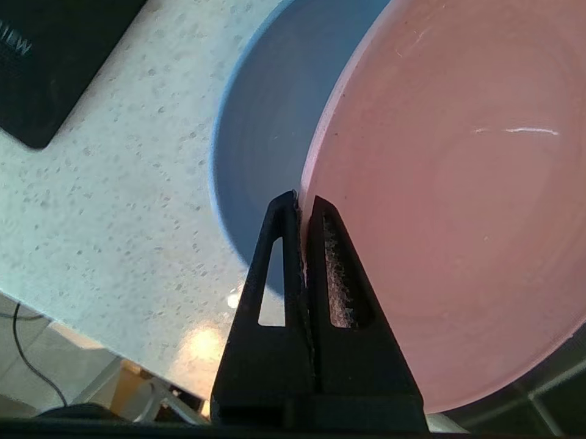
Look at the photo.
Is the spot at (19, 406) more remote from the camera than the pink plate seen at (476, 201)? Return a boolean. true
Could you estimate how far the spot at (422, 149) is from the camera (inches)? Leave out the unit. 6.3
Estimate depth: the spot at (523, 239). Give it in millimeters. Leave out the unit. 195
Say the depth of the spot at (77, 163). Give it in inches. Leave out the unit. 8.2
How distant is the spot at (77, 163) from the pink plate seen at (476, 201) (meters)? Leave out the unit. 0.200
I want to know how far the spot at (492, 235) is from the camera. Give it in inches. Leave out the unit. 7.5
